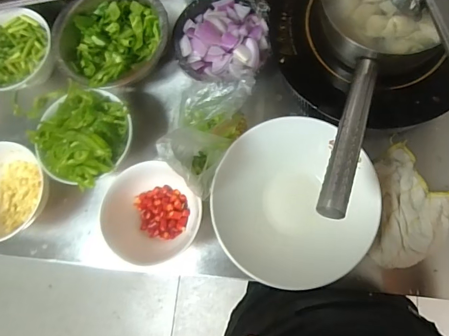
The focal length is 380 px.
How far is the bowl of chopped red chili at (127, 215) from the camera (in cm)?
56.6
